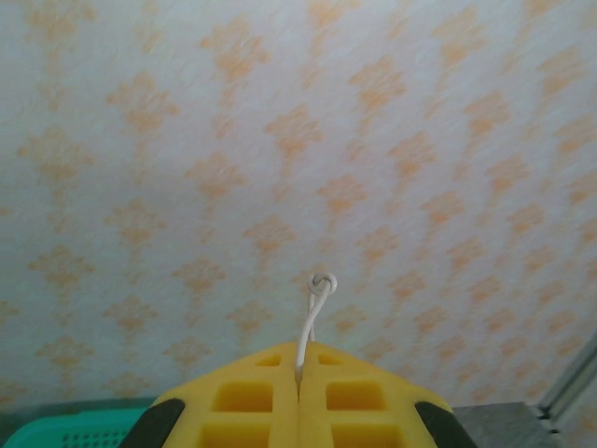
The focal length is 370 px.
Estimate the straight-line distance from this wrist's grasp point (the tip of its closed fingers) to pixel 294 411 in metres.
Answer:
0.032

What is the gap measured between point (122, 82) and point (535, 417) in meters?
0.925

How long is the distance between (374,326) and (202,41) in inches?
17.00

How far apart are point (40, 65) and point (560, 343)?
898 mm

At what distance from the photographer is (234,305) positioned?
46.1 cm

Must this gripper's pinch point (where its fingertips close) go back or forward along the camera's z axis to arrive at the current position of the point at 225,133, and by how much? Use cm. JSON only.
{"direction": "forward", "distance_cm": 26.2}

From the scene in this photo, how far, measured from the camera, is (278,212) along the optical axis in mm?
411

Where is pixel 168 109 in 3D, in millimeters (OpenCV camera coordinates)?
(-114, -105, 332)

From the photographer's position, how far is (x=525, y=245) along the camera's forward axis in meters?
0.538

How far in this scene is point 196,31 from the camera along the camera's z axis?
1.008ft

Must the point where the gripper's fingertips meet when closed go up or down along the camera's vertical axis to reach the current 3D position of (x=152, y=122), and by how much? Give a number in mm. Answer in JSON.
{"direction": "up", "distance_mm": 128}

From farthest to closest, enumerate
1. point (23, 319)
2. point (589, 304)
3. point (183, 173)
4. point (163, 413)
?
point (589, 304) > point (23, 319) > point (183, 173) > point (163, 413)

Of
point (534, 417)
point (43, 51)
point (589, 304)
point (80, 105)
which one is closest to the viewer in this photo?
point (43, 51)

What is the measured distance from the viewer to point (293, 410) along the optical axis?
62 mm

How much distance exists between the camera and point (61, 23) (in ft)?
0.928

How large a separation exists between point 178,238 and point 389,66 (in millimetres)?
281

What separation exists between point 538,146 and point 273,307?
15.37 inches

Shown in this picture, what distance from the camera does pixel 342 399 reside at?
73 millimetres

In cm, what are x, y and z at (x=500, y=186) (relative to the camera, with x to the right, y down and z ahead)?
(26.6, -5.0, 47.0)

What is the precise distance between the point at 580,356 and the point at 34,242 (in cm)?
94.1

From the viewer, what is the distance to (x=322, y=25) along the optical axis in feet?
1.077

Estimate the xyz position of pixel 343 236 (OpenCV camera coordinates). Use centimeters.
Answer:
(6.1, 1.4, 44.9)

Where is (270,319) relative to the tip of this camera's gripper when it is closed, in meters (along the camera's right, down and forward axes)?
(-0.033, 0.091, 0.393)

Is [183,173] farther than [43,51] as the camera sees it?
Yes

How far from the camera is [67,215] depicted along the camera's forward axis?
35.6 centimetres

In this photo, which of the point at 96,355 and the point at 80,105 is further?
the point at 96,355

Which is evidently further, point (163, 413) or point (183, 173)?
point (183, 173)
